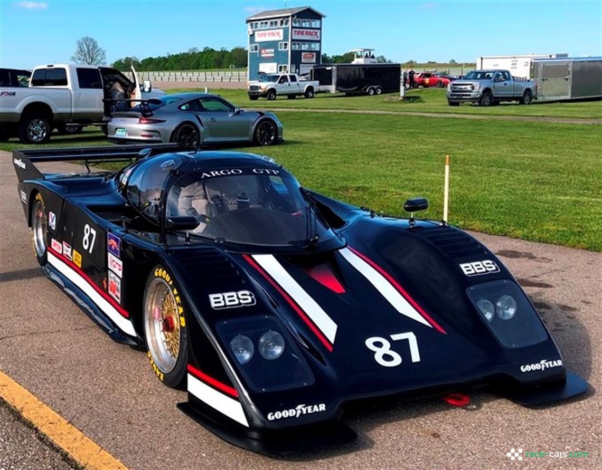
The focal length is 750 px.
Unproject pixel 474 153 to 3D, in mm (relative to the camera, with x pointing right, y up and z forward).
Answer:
(3924, 1834, 17016)

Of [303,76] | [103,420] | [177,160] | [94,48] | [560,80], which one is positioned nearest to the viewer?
[103,420]

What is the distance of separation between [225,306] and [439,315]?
137 centimetres

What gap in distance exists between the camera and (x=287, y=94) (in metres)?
53.3

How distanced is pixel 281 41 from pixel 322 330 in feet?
254

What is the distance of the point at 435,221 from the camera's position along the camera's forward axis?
579 cm

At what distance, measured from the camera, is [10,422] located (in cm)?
409

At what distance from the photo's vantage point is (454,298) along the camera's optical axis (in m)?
4.75

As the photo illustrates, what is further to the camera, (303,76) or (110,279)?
(303,76)

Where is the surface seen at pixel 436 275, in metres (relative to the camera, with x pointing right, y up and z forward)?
(0.89, -0.26, 4.95)

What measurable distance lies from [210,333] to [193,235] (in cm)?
134

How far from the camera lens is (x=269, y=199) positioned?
550 cm

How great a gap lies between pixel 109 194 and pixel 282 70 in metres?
72.7

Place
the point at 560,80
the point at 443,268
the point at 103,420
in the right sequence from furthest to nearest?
the point at 560,80 > the point at 443,268 > the point at 103,420

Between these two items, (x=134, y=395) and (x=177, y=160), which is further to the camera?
(x=177, y=160)

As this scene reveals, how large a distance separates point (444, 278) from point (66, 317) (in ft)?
9.87

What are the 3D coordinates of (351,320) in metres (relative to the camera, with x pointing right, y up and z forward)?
(0.30, -0.50, 4.41)

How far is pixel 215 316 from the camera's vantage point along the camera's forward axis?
406cm

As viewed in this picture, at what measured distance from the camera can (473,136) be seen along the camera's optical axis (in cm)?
2127

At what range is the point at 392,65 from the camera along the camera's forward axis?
5962cm

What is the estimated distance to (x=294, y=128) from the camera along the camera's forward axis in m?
25.0

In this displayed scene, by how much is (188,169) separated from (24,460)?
8.32 feet
